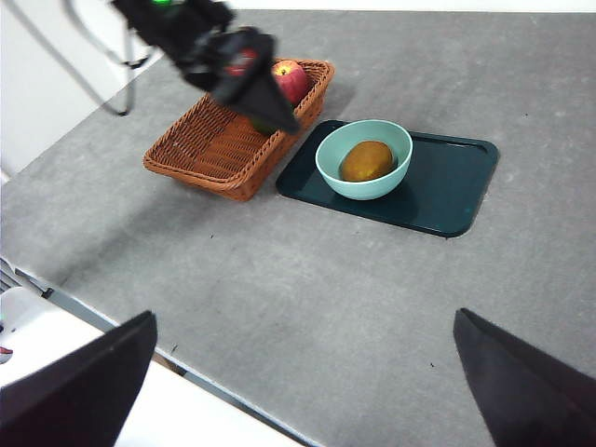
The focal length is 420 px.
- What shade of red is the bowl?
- It isn't red; it's light teal.
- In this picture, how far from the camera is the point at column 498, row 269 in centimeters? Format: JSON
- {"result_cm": 44.0}
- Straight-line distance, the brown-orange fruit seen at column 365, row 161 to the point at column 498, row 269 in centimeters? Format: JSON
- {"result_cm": 19.5}
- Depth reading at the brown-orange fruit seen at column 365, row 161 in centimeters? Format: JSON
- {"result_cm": 51.9}
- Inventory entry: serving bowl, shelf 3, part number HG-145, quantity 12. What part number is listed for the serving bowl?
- HG-145
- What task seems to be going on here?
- A robot arm seems to be sorting or moving food items on a table.
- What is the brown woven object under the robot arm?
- It is a basket.
